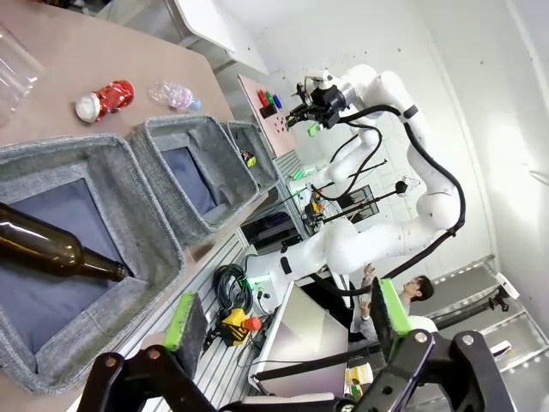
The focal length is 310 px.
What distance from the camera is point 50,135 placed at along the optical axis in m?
0.352

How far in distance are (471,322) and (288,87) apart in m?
3.253

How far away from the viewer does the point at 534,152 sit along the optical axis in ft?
5.783

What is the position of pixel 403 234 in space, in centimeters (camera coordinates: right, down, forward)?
(37.9, 7.1, 86.2)

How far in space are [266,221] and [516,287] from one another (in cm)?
301.1

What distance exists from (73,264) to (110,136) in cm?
17.7

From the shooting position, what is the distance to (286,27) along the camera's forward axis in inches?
121.19

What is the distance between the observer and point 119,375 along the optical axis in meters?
0.082

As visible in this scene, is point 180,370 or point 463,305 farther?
point 463,305

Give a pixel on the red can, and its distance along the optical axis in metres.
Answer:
(105, 98), 0.436 metres

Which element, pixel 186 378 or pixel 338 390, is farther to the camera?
pixel 338 390

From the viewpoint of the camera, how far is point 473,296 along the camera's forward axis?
2.943m

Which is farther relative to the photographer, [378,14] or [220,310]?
[378,14]

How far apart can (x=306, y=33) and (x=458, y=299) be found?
346.3 cm

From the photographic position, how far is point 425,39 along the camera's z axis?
2798mm

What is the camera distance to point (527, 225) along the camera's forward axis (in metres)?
2.220

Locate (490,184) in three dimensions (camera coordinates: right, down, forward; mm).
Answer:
(2391, -297, 2870)

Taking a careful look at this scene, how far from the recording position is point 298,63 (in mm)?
3197
